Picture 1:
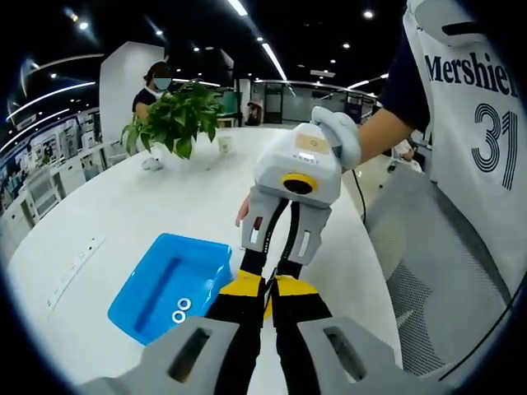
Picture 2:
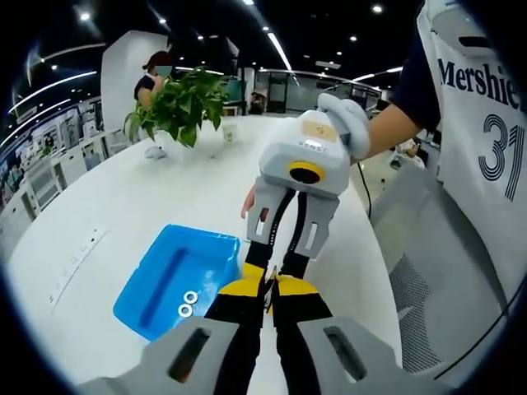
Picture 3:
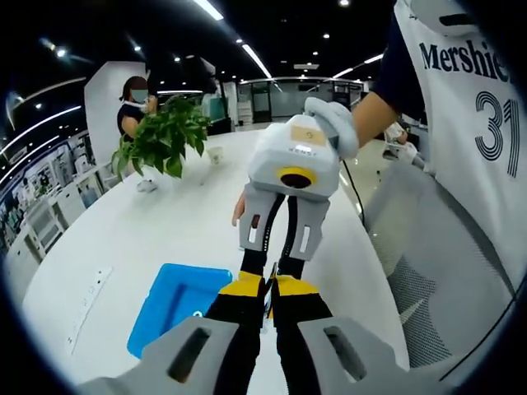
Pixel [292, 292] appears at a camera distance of 3.5 in.
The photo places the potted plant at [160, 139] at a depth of 16.6 in.
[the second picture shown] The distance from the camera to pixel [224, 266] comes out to 9.6 in.
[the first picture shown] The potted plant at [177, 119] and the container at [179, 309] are 18.8 in apart.
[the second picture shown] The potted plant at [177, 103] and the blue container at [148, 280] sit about 18.6 in from each other.
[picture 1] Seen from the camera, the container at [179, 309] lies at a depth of 7.0 in.
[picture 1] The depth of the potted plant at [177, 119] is 16.8 in.
